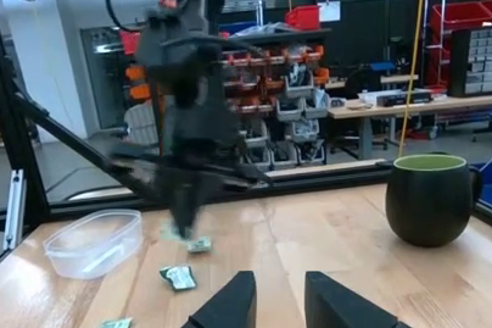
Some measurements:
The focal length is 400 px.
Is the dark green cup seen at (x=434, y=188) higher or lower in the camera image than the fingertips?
higher
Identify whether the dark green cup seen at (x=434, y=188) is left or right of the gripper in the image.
right
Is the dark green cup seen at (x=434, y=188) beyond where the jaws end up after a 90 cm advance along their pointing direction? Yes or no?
no
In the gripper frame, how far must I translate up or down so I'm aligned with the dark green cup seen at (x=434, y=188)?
7.3 cm down
